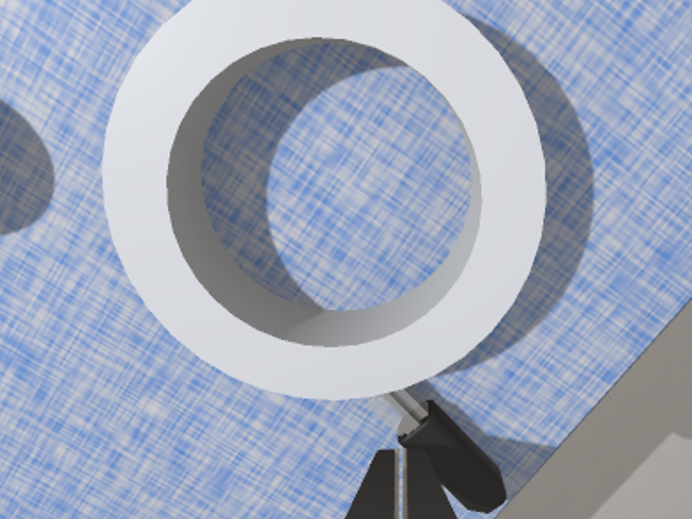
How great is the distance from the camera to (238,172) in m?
0.166

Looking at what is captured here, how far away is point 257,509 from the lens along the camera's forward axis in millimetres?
201

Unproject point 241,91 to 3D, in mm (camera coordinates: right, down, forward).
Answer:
(-27, -46, 159)

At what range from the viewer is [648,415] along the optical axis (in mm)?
971

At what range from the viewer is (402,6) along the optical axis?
126 mm

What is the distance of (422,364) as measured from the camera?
152 mm

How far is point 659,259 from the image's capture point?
0.160 metres

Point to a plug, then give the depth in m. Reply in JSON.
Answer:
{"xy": [443, 447], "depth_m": 0.172}

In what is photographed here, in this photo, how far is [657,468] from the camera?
100.1cm

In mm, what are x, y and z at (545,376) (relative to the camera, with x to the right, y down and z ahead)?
(62, 36, 175)

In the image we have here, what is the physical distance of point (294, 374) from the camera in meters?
0.157
